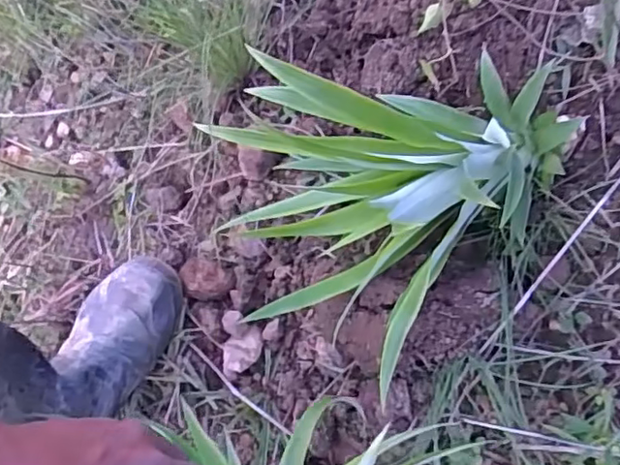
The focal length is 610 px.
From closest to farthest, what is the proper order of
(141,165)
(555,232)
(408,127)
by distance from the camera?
(408,127) → (555,232) → (141,165)

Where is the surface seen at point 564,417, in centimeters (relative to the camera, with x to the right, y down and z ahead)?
(23.2, 16.8, 55.8)

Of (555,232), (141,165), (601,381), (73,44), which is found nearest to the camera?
(601,381)

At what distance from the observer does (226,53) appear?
716mm

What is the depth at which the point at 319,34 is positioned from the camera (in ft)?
2.356

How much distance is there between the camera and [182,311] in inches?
27.99

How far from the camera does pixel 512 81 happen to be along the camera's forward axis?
26.22 inches

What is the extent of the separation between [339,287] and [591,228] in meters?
0.256

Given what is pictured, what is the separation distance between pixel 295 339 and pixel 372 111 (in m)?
0.307

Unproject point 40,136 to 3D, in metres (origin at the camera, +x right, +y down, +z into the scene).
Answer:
(-0.396, -0.141, 0.899)

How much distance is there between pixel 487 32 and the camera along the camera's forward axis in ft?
2.159

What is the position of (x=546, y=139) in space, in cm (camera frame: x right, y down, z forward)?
(22.1, -8.6, 57.2)

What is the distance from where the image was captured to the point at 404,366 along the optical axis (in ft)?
1.913

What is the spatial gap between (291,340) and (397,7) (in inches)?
15.45

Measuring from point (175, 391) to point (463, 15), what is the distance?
1.703ft

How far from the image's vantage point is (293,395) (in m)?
0.677

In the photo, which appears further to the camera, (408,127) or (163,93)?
(163,93)

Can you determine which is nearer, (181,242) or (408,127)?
(408,127)

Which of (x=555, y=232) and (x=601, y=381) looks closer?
(x=601, y=381)

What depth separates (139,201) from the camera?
78.8 cm

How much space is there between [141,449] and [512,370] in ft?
1.164

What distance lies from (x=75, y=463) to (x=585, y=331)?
1.549 ft

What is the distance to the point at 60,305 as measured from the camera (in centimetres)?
75.2
